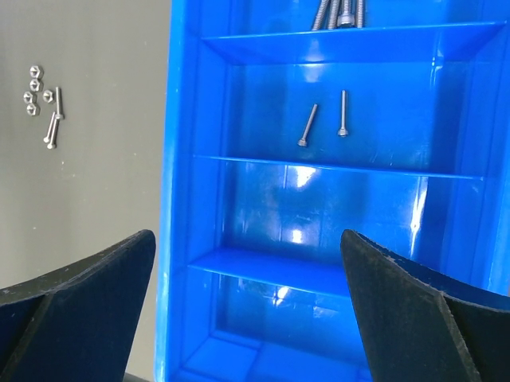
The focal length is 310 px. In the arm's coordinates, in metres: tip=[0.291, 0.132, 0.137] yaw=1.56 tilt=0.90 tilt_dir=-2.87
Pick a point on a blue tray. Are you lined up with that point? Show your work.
Blue tray: at (259, 207)
Going straight down, the gripper lands at: (296, 214)
Offset right in the picture ≈ -0.032 m
Offset up in the picture ≈ 0.005 m
Picture right, in the arm's axes = (cos(yaw), sin(yaw)) = (cos(1.56), sin(1.56)) = (0.011, 1.000)
Picture up, in the arm's axes = (-sin(yaw), cos(yaw)) = (-1.000, 0.011)
Move = offset right · picture right + offset up · picture up = -0.032 · (0.011, 1.000) + 0.005 · (-1.000, 0.011) = (-0.005, -0.032) m
Target = tip + move = (0.291, 0.132) + (-0.005, -0.032) = (0.286, 0.100) m
Distance to move = √((-0.005)² + (-0.032)²) = 0.032 m
Lined up (within 0.02 m)? 0.032 ≥ 0.02, so no
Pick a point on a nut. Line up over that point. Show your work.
Nut: at (36, 71)
Going straight down, the gripper lands at: (296, 214)
Offset right in the picture ≈ -0.298 m
Offset up in the picture ≈ 0.152 m
Picture right, in the arm's axes = (cos(yaw), sin(yaw)) = (cos(1.56), sin(1.56)) = (0.011, 1.000)
Picture up, in the arm's axes = (-sin(yaw), cos(yaw)) = (-1.000, 0.011)
Move = offset right · picture right + offset up · picture up = -0.298 · (0.011, 1.000) + 0.152 · (-1.000, 0.011) = (-0.155, -0.296) m
Target = tip + move = (0.291, 0.132) + (-0.155, -0.296) = (0.136, -0.164) m
Distance to move = √((-0.155)² + (-0.296)²) = 0.334 m
Lined up to begin with (within 0.02 m)? 0.334 ≥ 0.02, so no
